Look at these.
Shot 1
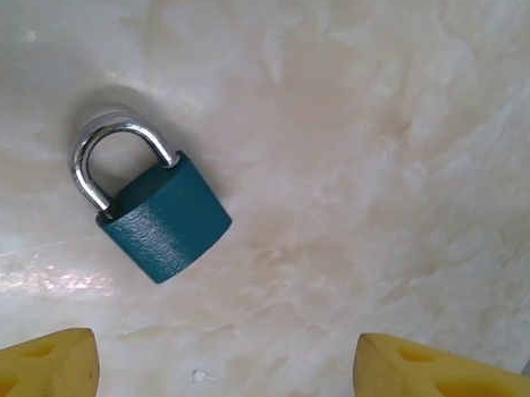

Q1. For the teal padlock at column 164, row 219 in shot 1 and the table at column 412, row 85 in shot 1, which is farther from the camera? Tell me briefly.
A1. The more distant is the table.

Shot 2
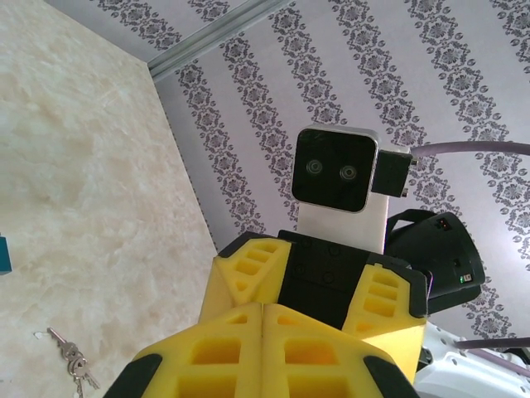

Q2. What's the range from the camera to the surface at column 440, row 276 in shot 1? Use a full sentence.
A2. The surface at column 440, row 276 in shot 1 sits about 30.8 centimetres away.

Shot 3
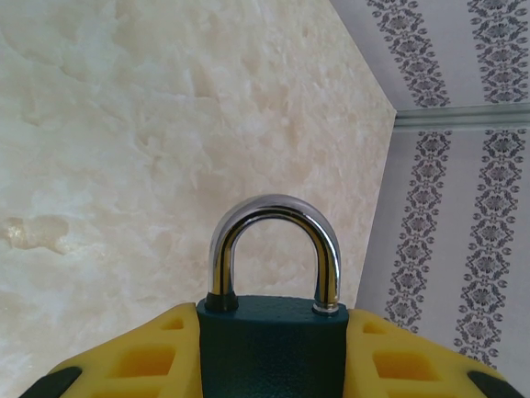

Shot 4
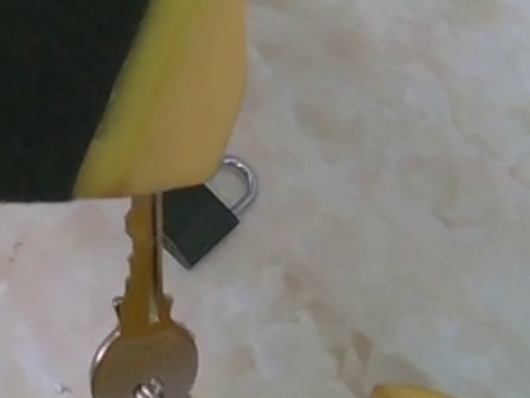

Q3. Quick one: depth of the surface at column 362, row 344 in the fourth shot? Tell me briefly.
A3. That's 29.8 centimetres.

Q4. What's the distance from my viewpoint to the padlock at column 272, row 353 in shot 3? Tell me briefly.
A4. Roughly 8.0 centimetres.

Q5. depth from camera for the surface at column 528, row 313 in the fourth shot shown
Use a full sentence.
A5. The camera is 32.1 centimetres from the surface at column 528, row 313 in the fourth shot shown.

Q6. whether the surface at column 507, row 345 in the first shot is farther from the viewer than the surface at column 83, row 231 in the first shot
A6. yes

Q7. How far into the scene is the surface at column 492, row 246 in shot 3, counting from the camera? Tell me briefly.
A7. It's about 65.9 centimetres away.

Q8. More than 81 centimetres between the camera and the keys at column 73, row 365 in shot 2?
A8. no

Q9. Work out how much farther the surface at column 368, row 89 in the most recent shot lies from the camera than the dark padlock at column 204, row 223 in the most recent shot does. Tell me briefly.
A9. My estimate is 5.5 centimetres.

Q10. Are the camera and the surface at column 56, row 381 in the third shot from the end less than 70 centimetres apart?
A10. yes

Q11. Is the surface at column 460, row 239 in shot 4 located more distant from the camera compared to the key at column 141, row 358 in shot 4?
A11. yes

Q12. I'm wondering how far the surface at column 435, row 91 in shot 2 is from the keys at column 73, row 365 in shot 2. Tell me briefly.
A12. It's about 75.9 centimetres.

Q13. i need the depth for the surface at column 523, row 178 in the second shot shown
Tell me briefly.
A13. It's about 62.7 centimetres away.

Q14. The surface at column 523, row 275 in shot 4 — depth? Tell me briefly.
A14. It's about 32.6 centimetres away.

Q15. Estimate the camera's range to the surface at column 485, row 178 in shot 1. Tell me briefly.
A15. 28.6 centimetres, roughly.

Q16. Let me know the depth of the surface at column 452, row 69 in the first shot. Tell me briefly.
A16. It's roughly 22.3 centimetres from the lens.

